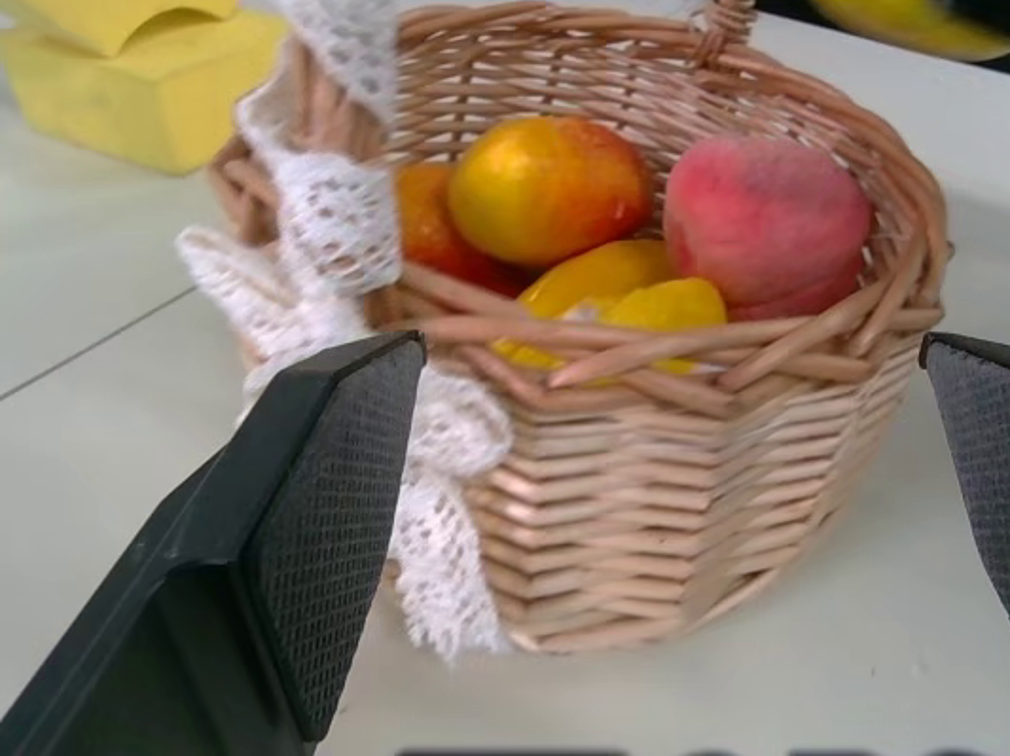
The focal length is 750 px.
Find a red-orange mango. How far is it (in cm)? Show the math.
Position in the image: (550, 184)
Edge pixels: (551, 116), (551, 268)
Apparent span = 268 - 116 = 152 px
True span ~ 5.0 cm
Depth = focal length * true span / apparent span = 750 * 5.0 / 152 = 24.7 cm
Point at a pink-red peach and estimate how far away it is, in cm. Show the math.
Position in the image: (768, 220)
Edge pixels: (664, 228), (870, 228)
Apparent span = 870 - 664 = 206 px
True span ~ 6.3 cm
Depth = focal length * true span / apparent span = 750 * 6.3 / 206 = 22.9 cm
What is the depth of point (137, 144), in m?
0.36
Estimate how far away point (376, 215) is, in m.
0.13
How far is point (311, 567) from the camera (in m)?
0.07
